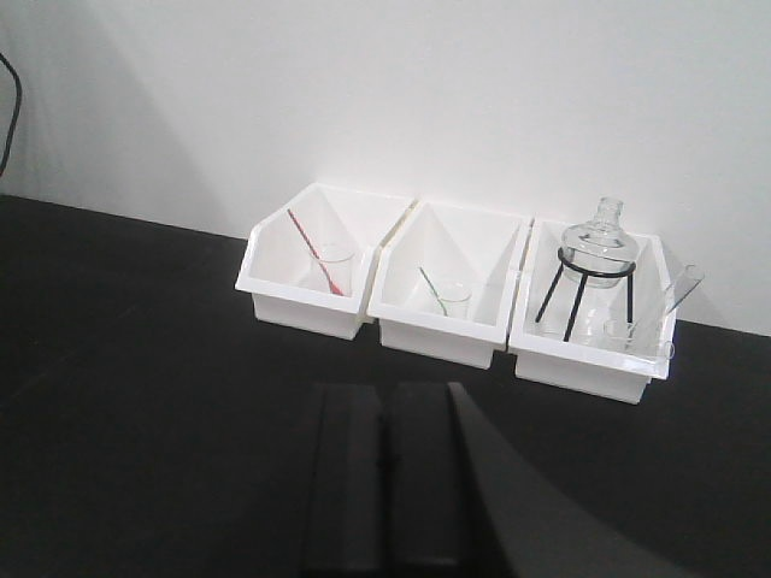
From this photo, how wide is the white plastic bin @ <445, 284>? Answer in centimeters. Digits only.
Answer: 14.7
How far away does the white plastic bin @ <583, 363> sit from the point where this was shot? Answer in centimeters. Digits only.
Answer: 59.7
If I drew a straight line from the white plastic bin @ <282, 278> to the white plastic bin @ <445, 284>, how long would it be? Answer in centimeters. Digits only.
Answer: 20.3
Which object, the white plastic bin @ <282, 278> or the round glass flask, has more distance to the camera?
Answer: white plastic bin
